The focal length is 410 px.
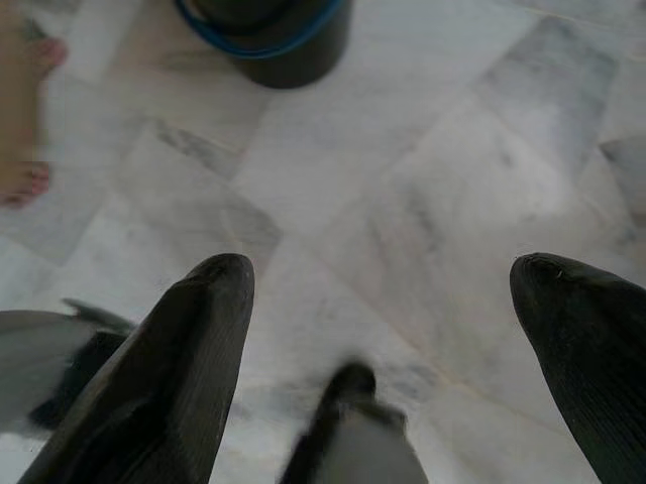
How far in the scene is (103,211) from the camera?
724 millimetres

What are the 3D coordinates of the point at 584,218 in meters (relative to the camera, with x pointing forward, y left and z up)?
(0.625, -0.403, 0.031)

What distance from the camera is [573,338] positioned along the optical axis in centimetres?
7.5

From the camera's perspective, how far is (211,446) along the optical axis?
0.073 meters

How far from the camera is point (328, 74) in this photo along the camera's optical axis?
697 mm

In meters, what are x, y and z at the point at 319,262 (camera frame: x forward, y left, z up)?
(0.649, 0.006, -0.039)

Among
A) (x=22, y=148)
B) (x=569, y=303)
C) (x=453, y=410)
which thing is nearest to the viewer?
(x=569, y=303)

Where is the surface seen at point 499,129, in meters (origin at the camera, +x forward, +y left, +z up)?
(0.652, -0.282, 0.174)

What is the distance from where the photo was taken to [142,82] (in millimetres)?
814

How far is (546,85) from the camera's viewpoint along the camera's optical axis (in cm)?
65.5

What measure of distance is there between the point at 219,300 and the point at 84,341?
0.311 metres

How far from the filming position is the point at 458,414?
0.609 metres

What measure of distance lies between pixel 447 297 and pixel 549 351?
56.5 centimetres

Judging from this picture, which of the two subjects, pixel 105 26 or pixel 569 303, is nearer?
pixel 569 303

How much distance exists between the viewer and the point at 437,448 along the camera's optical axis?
608 millimetres

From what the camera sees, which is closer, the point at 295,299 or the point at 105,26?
the point at 295,299

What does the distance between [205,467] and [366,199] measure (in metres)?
0.599

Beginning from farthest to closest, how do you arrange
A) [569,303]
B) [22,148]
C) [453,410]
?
[22,148] → [453,410] → [569,303]

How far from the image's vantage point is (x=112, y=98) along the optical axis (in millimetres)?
816

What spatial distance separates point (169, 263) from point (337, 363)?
322 millimetres

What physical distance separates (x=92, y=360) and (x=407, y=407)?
45.6 cm

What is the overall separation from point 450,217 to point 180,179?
45.9cm
